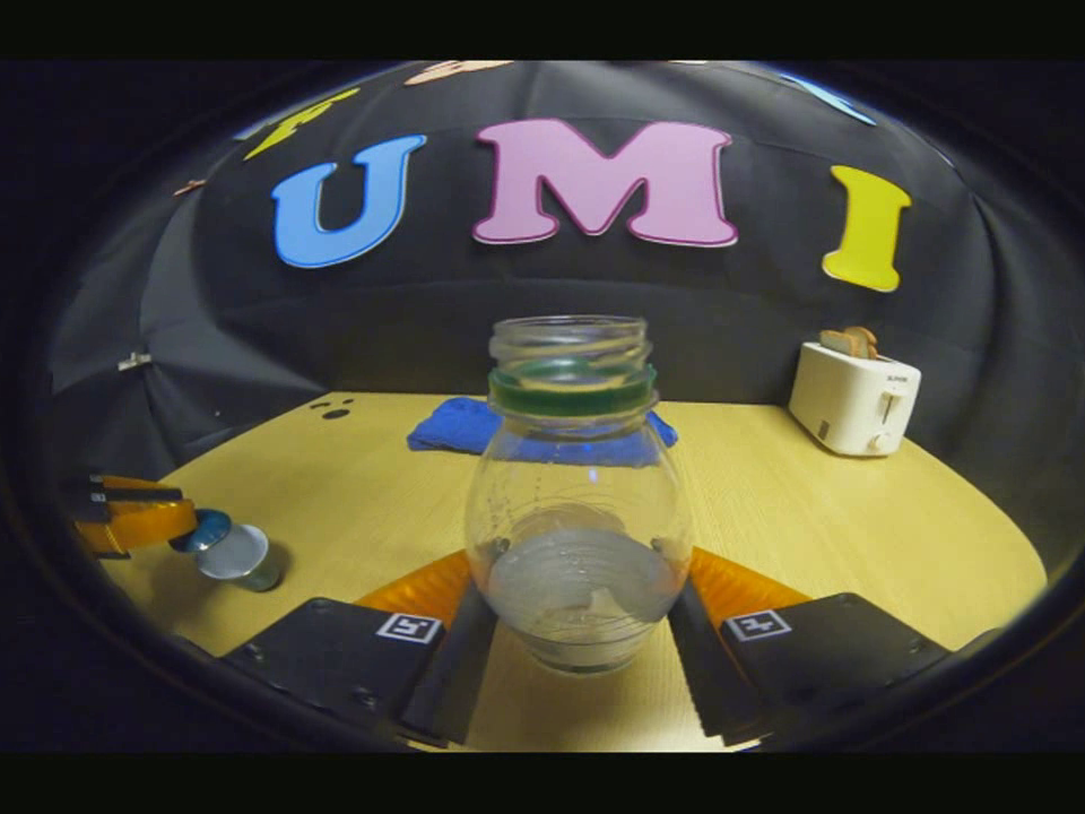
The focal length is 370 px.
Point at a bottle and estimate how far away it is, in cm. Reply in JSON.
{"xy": [580, 546], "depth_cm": 8.6}
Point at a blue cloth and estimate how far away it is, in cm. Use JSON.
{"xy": [459, 427], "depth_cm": 49.2}
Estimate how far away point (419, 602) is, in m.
0.094
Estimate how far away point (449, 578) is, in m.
0.111
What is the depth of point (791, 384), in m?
0.622
